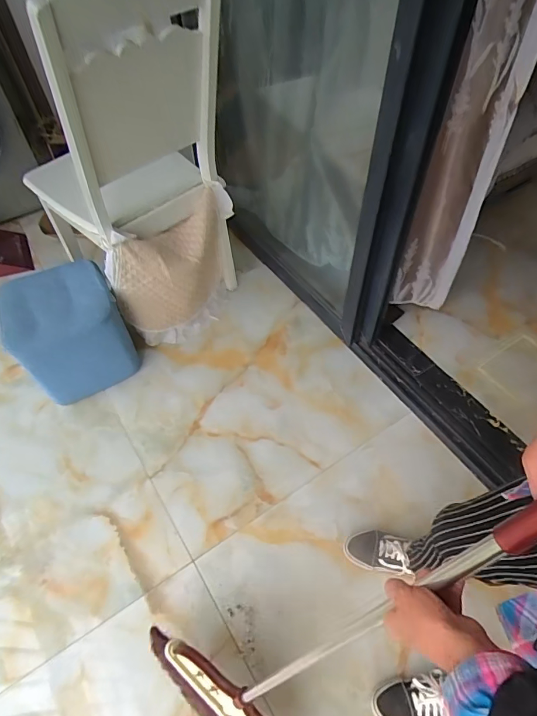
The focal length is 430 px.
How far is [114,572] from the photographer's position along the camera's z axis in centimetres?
102.8

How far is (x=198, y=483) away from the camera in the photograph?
1.144 m

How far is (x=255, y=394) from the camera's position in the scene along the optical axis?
129.8cm

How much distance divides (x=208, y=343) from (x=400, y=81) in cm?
92.6

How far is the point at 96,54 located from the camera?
82.1 cm

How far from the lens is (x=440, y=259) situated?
1.308 m

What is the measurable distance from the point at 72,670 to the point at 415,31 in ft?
4.531

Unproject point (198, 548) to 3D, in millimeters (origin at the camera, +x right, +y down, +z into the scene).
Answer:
(-174, 472, 1052)

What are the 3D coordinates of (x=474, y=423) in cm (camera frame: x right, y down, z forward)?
(59.0, 18.8, 120.9)

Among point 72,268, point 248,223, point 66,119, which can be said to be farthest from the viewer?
point 248,223

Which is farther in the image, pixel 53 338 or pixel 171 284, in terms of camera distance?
pixel 171 284

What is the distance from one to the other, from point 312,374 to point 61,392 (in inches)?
29.80

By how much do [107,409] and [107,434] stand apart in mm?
80

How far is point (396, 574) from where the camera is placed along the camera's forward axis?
955 millimetres

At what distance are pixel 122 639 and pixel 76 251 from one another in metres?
1.191

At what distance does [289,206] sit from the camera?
1656 mm

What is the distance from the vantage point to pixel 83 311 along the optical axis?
1.155 meters

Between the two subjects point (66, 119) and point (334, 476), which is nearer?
point (66, 119)

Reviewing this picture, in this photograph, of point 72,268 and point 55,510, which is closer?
point 55,510

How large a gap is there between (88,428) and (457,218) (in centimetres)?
124.1

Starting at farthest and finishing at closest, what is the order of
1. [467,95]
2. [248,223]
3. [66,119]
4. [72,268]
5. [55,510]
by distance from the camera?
1. [248,223]
2. [72,268]
3. [55,510]
4. [467,95]
5. [66,119]

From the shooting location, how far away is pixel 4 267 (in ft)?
5.457

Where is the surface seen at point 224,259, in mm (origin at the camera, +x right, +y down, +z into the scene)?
(-149, -335, 1450)
